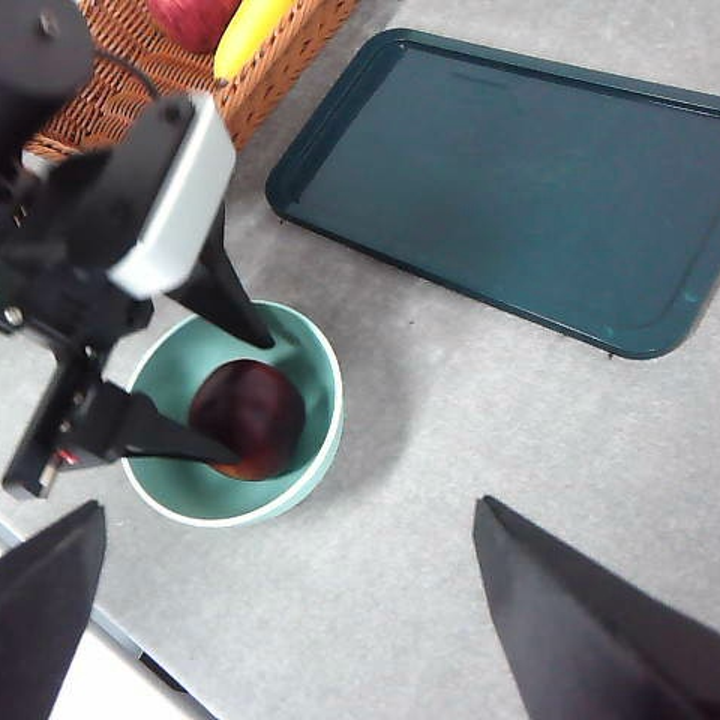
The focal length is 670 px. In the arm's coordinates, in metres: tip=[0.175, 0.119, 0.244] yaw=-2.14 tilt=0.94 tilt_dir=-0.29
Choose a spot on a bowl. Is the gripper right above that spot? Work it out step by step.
Bowl: at (315, 377)
Where the gripper would land: (461, 655)
Error right in the picture: about -0.057 m
Error up in the picture: about 0.136 m
Picture right, in the arm's axes = (cos(yaw), sin(yaw)) = (cos(-2.14), sin(-2.14)) = (-0.539, -0.842)
Picture up, in the arm's axes = (-sin(yaw), cos(yaw)) = (0.842, -0.539)
Move = error right * picture right + error up * picture up = -0.057 * (-0.539, -0.842) + 0.136 * (0.842, -0.539) = (0.145, -0.025) m
Goal = tip + move = (0.175, 0.119) + (0.145, -0.025) = (0.320, 0.094) m
Length of the move = sqrt(0.145^2 + (-0.025)^2) = 0.147 m
Lined up (within 0.02 m)? 0.147 >= 0.02, so no
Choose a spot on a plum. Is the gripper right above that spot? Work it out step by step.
Plum: at (245, 416)
Where the gripper would land: (461, 655)
Error right in the picture: about -0.081 m
Error up in the picture: about 0.101 m
Picture right, in the arm's axes = (cos(yaw), sin(yaw)) = (cos(-2.14), sin(-2.14)) = (-0.539, -0.842)
Picture up, in the arm's axes = (-sin(yaw), cos(yaw)) = (0.842, -0.539)
Move = error right * picture right + error up * picture up = -0.081 * (-0.539, -0.842) + 0.101 * (0.842, -0.539) = (0.129, 0.014) m
Goal = tip + move = (0.175, 0.119) + (0.129, 0.014) = (0.304, 0.133) m
Length of the move = sqrt(0.129^2 + 0.014^2) = 0.130 m
Lined up (within 0.02 m)? 0.130 >= 0.02, so no
